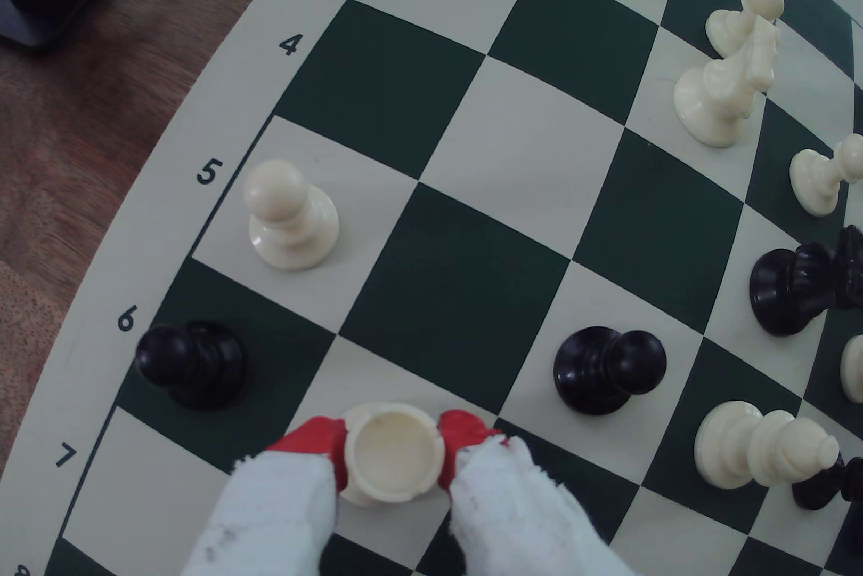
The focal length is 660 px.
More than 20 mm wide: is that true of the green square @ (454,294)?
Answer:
Yes.
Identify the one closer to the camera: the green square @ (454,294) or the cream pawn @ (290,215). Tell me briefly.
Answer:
The cream pawn, by the look of it.
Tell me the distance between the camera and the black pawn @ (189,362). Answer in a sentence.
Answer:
I'd say 111 mm.
